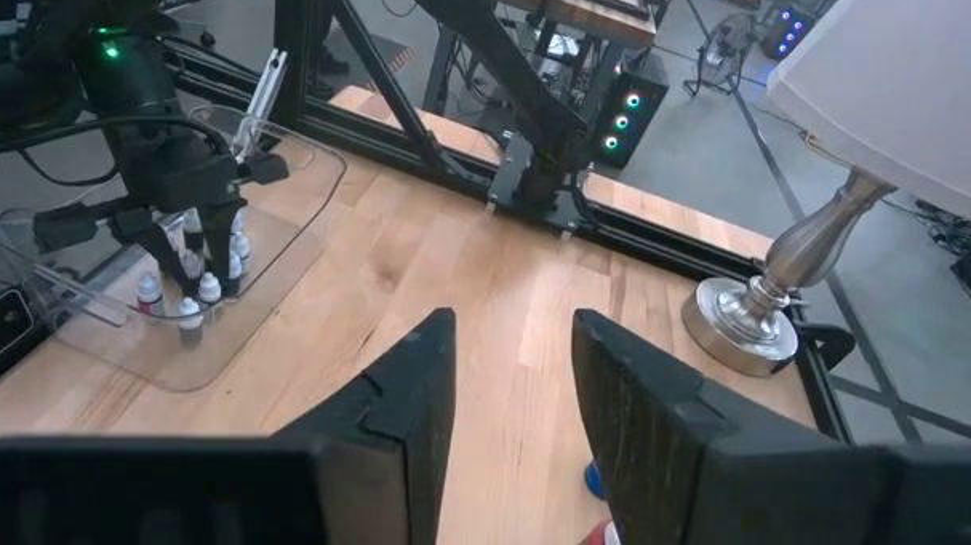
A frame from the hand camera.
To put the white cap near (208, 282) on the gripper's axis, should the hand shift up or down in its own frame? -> Down
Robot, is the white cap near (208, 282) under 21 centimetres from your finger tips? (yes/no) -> No
